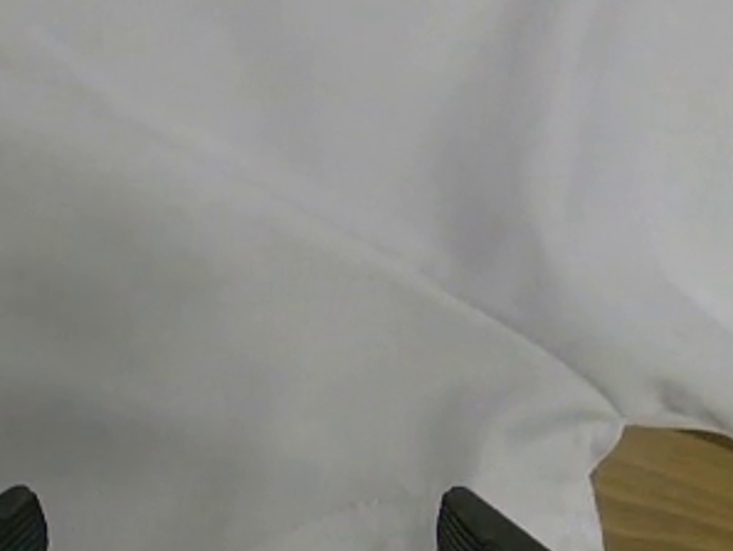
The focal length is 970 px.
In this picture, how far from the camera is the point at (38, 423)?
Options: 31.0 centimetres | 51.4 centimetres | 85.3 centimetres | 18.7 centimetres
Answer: 18.7 centimetres
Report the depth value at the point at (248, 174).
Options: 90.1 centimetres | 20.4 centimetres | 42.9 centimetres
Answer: 20.4 centimetres
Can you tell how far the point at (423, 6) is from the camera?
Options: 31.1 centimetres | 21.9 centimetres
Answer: 21.9 centimetres
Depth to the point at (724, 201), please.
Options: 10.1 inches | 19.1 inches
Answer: 10.1 inches
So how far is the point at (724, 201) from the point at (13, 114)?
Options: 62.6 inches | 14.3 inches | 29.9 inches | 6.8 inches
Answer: 6.8 inches
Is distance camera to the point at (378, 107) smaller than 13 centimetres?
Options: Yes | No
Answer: No
